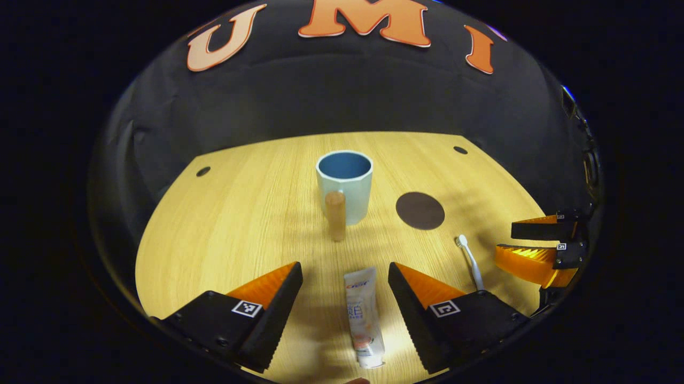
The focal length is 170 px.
1. Tell me the distance between the camera and the spot at (x=433, y=298). [centimeters]
I'd estimate 8.5cm.
2. Depth of the spot at (x=240, y=269) minus depth of the spot at (x=428, y=316)? [centimeters]
The spot at (x=240, y=269) is farther by 13.0cm.
3. How far apart are the spot at (x=348, y=244) and the spot at (x=302, y=318) in real space, point to point? [centimeters]
Looks like 13.0cm.
4. Which one is less deep in the scene, the spot at (x=409, y=247) or the spot at (x=302, y=318)?
Closer: the spot at (x=302, y=318)
5. Give me the depth of the spot at (x=348, y=244). [centimeters]
I'd estimate 23.6cm.
6. Tell me the distance from the viewpoint to the spot at (x=256, y=305). [centimeters]
It's about 7.1cm away.
7. What distance separates the spot at (x=409, y=247) from the spot at (x=256, y=305)? [centimeters]
roughly 20.9cm
